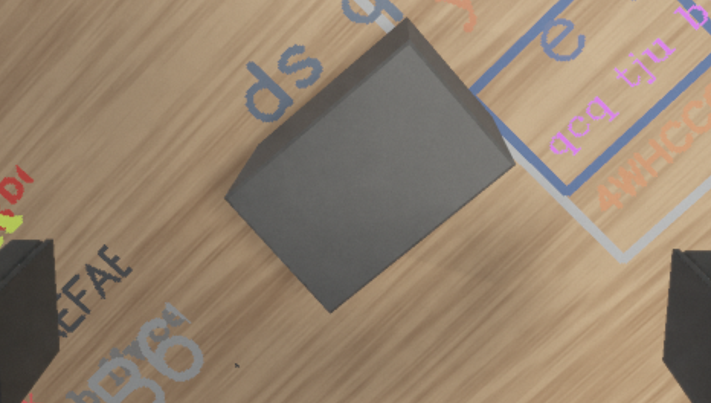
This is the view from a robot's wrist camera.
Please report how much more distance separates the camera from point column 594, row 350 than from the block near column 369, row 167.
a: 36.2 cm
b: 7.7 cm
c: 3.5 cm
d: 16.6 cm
b
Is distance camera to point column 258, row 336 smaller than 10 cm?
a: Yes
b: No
b
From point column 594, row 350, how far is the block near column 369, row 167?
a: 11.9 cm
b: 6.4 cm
a
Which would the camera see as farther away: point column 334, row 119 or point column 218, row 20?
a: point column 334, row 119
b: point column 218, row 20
b
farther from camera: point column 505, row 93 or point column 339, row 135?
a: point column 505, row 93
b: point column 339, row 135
a
